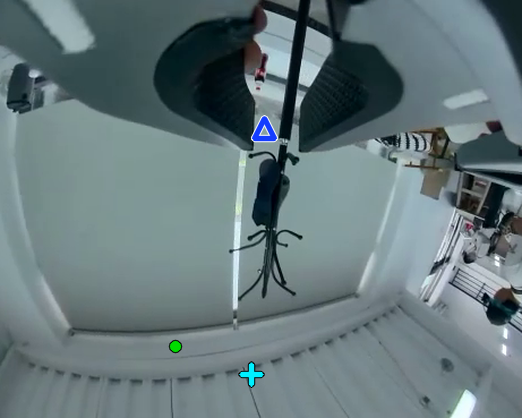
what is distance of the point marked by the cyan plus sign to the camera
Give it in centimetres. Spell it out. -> One hundred eighteen centimetres.
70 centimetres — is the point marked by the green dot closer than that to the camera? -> No.
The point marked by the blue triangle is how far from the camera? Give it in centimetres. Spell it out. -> One hundred thirteen centimetres.
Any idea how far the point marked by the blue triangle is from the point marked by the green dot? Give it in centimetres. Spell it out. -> One hundred ninety-two centimetres.
